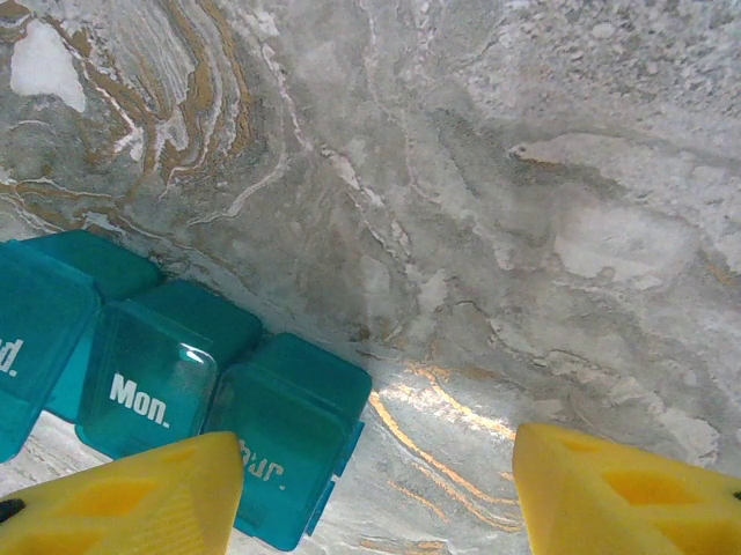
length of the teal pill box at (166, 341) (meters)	0.042
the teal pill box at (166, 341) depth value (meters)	0.089
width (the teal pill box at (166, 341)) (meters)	0.027
